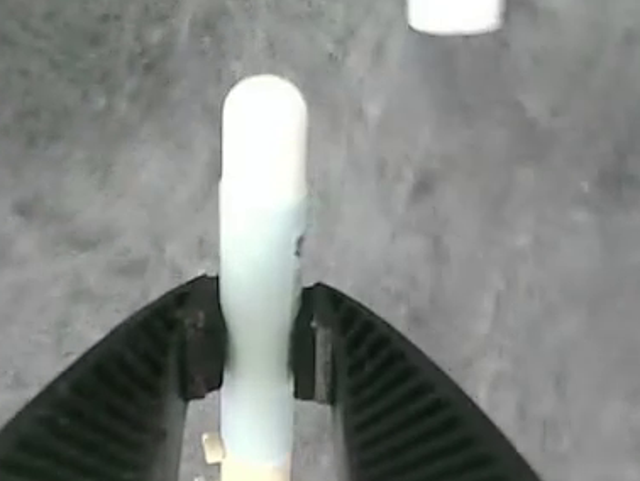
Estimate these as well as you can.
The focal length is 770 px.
Pixel 160,192 further away than the pen at 263,215?

Yes.

what depth is pixel 65,276 at
Give it in cm.

21.7 cm.

i need the depth for pixel 444,215
Give it in cm.

21.4 cm.

Work out how far pixel 139,332 is from the camera's viewpoint. Give it in cm.

11.6 cm.

How far back from the lens is pixel 93,16? Give it in cm.

18.4 cm.

Give me the range from the camera to pixel 122,66. Give it in cm.

19.0 cm.

Depth reading at pixel 459,61? Give it in cm.

19.4 cm.

